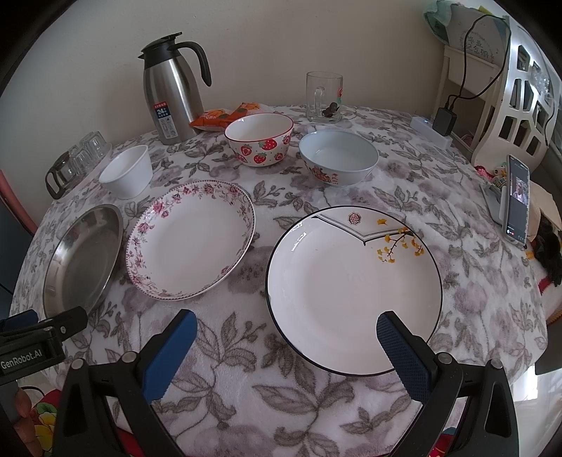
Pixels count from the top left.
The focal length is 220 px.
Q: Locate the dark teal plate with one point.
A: This photo doesn't show any dark teal plate.
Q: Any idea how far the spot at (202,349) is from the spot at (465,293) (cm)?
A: 32.0 centimetres.
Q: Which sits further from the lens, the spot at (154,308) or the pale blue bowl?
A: The pale blue bowl.
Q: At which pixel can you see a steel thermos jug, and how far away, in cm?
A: (172,91), 33.2 centimetres
